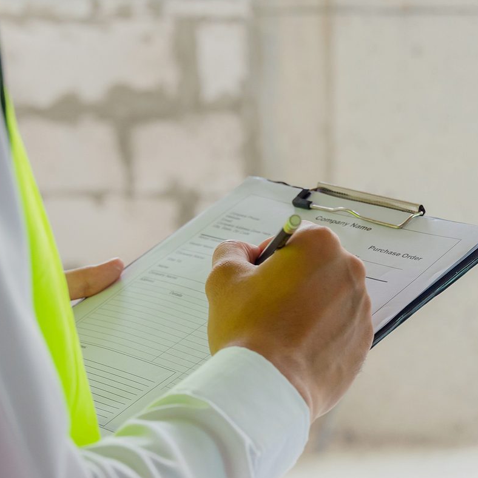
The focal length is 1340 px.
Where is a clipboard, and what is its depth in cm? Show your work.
Position in the image: (406, 218)
Endpoints: (276, 181), (458, 279)
Size in the image = sqrt((458 - 276)^2 + (279 - 181)^2) = 207 px
Physical size: about 13.9 cm
Depth = focal length * physical size / size in the image = 1340 * 13.9 / 207 = 90.0 cm
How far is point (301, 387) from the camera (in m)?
0.704
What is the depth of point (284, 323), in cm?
71.8
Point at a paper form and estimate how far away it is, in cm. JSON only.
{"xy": [181, 267], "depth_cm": 94.4}
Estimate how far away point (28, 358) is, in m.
0.600
